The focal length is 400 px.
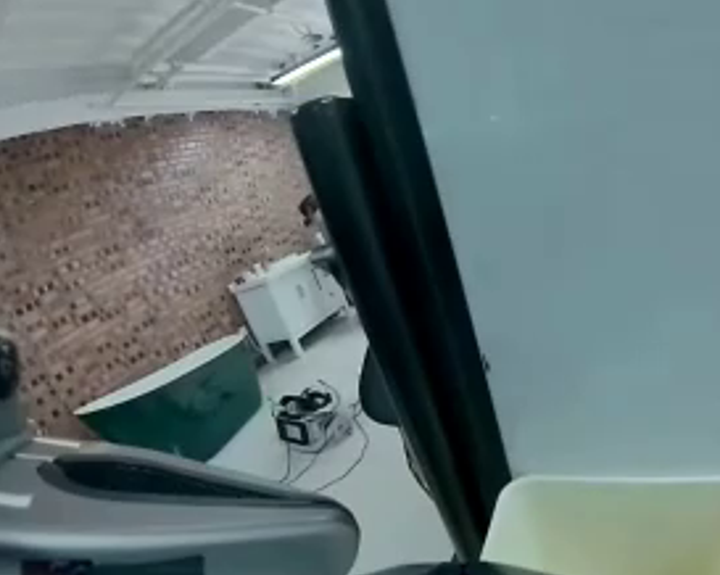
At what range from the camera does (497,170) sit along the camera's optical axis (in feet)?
0.42

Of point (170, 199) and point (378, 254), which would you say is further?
point (170, 199)

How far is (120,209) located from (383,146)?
457.2 cm

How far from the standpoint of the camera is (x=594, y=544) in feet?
0.43

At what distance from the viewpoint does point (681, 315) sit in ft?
0.35

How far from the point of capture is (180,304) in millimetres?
4226

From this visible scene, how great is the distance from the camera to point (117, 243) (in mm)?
3920

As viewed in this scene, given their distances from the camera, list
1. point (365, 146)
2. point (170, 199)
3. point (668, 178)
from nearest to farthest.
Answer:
point (668, 178) → point (365, 146) → point (170, 199)

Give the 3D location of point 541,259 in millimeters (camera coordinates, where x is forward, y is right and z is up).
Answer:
(128, 61, 11)

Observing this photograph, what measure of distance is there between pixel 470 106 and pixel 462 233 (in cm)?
4.3

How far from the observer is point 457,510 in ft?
0.56

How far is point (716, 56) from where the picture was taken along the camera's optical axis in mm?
82

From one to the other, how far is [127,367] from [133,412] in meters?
1.25

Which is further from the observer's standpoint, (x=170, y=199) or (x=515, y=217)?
(x=170, y=199)

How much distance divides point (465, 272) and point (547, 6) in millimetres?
93

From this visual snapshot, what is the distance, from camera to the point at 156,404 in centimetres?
282.0

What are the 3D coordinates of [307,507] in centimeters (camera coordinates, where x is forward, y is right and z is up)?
(11.5, -1.9, -6.8)

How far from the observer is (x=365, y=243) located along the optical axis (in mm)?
147

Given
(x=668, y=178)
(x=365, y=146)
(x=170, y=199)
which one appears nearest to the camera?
(x=668, y=178)

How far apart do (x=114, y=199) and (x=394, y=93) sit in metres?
4.59

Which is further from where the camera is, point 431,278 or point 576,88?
point 431,278

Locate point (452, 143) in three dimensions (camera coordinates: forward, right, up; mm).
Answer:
(133, 29, 50)

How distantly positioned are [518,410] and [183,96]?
478.8cm
